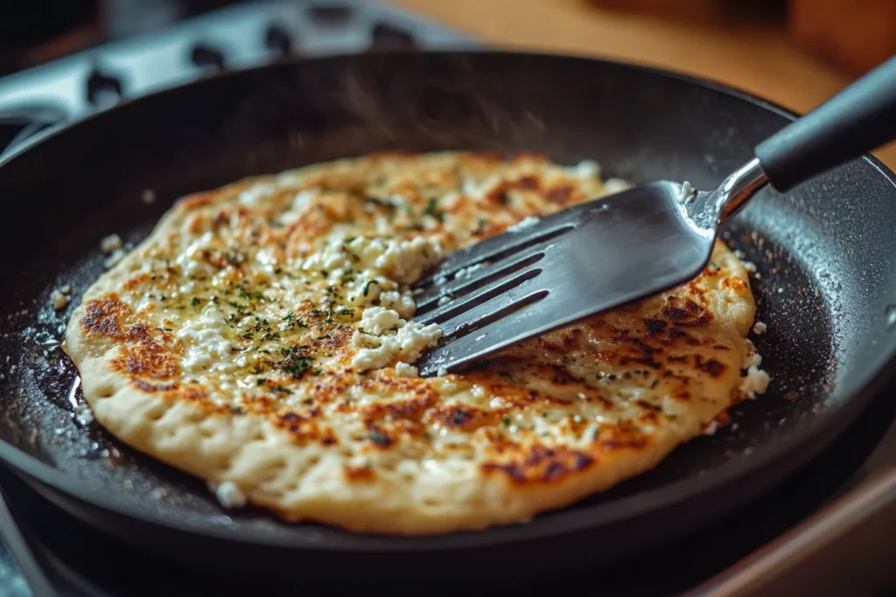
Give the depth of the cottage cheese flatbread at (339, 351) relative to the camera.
389 mm
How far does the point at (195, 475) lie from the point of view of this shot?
352 mm
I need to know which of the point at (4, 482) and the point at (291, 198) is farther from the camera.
the point at (291, 198)
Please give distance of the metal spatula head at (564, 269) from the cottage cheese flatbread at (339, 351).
70 mm
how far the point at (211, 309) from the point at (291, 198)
73 mm
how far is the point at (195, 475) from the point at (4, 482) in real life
52 mm
